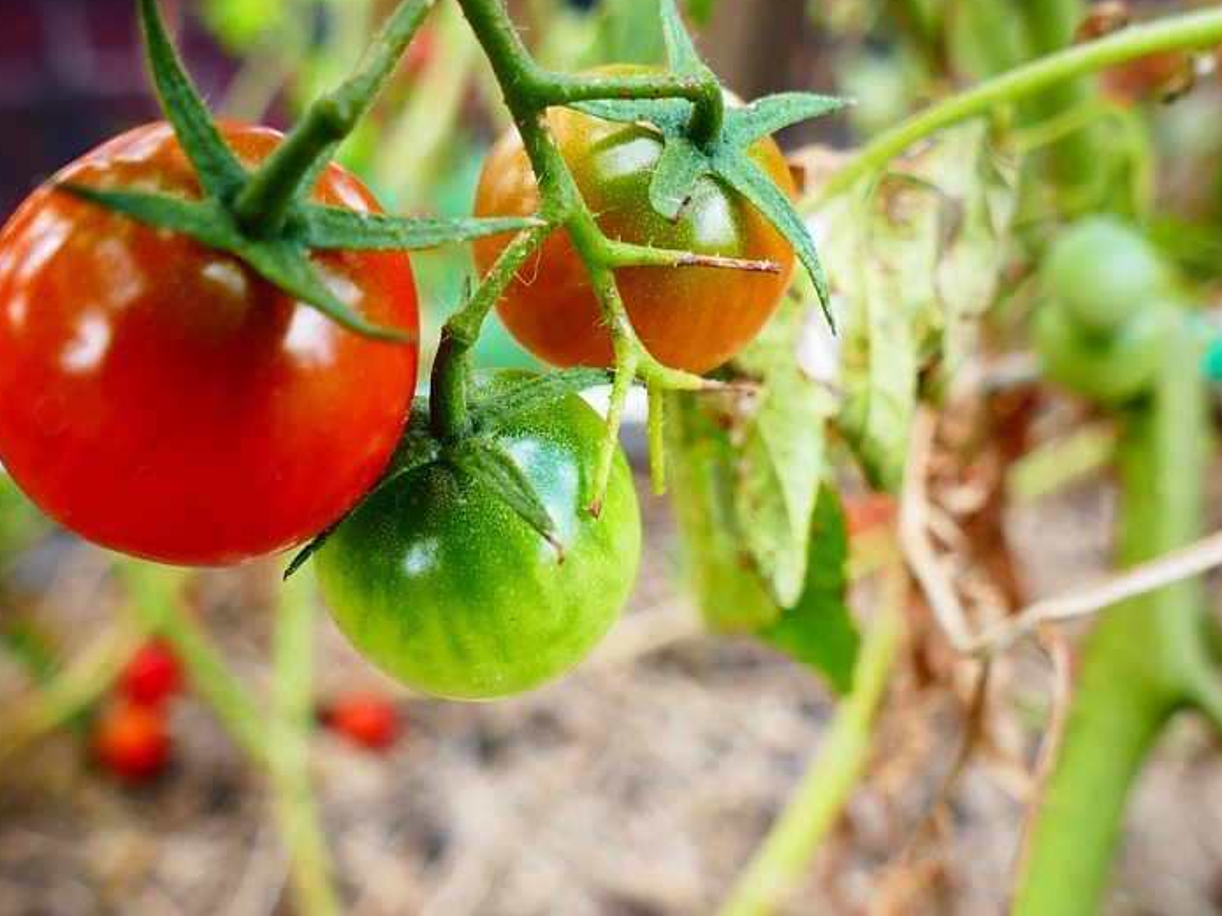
**Judging by the image, how wide do you think the green tomato near 486,563 is, in mm?**
28

**How distant is the green tomato near 486,563 from the red tomato near 185,366, in mm?**
30

